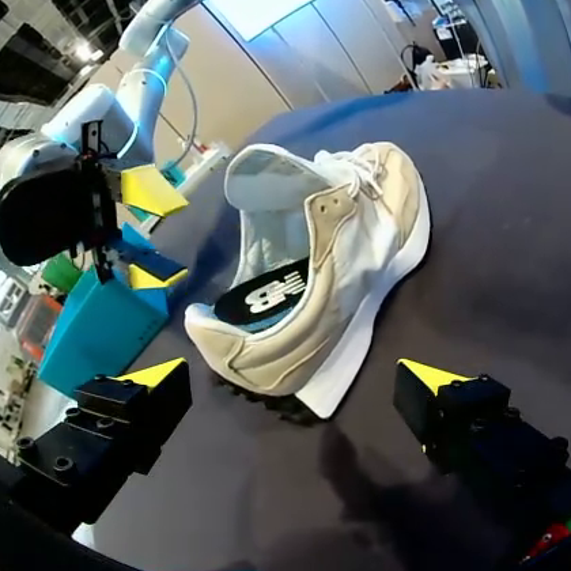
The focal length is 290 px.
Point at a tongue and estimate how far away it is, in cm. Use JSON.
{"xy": [267, 180], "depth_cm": 19.8}
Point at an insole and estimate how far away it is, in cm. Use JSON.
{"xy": [258, 302], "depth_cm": 19.5}
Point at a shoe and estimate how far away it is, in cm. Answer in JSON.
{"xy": [333, 222], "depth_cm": 18.1}
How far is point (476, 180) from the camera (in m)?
0.251
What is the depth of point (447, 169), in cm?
28.8
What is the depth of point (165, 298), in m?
0.514
